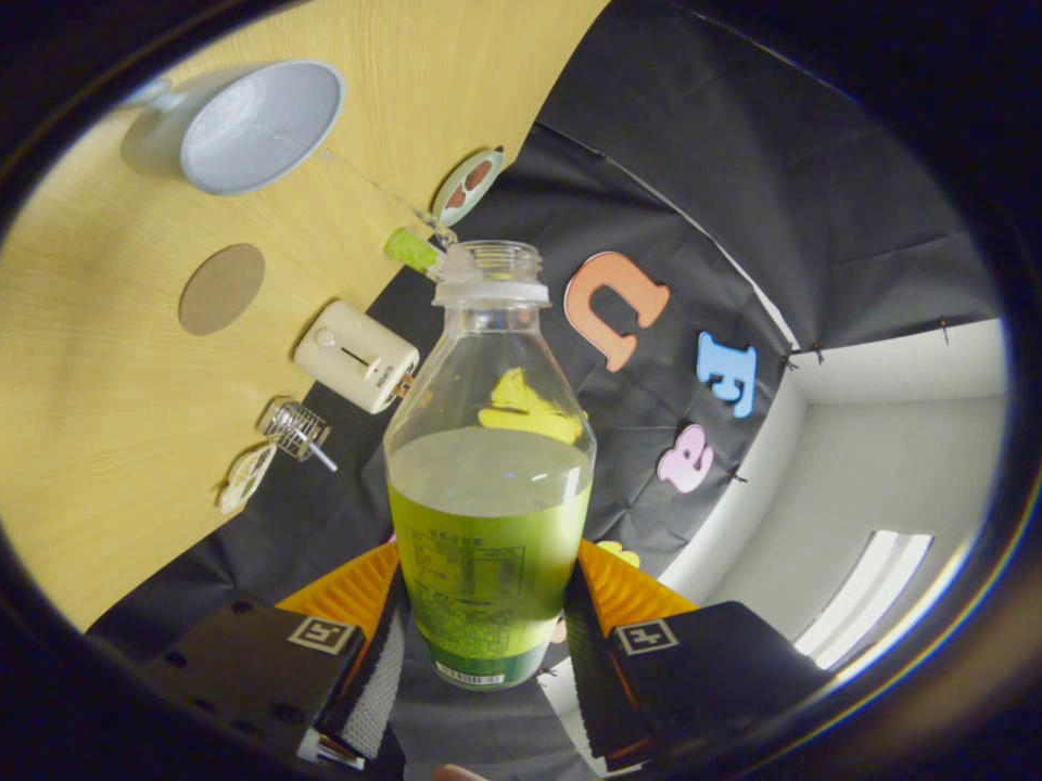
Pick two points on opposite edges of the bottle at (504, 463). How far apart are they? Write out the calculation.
Actual size ≈ 6.2 cm
Endpoints: (388, 474), (594, 455)
Size in the image = √((594 − 388)² + (474 − 455)²) = 207 px
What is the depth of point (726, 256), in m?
0.89
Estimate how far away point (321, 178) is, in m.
0.25
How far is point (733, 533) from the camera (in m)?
1.20
